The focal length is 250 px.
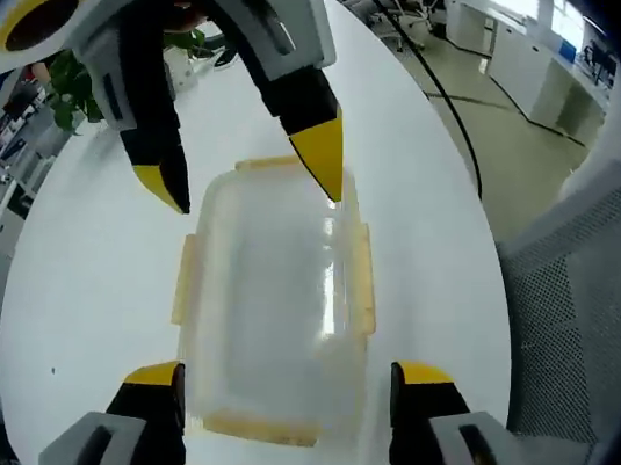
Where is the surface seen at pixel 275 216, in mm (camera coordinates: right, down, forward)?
(-33, -16, 235)

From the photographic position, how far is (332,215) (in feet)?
0.74

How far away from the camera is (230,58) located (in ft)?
1.54

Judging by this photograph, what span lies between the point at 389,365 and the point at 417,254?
94 millimetres

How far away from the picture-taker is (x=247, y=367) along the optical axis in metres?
0.16

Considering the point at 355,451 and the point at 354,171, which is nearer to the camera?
the point at 355,451

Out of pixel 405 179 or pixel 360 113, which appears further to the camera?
pixel 360 113

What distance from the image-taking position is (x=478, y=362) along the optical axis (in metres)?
0.14

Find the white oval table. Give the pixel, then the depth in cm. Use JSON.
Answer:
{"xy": [95, 271], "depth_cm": 25.1}

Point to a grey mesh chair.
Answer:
(589, 306)

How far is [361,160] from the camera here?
25.1cm

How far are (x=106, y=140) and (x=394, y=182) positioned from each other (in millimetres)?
691

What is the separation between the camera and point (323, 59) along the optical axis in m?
0.07

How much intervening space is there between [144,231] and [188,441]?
0.813 feet

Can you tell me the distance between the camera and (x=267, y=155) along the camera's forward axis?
27.5 cm

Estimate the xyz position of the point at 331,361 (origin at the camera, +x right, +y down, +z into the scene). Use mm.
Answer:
(16, 95, 164)

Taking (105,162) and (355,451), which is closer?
(355,451)

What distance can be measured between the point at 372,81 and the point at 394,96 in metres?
0.06

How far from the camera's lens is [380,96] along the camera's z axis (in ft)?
1.00
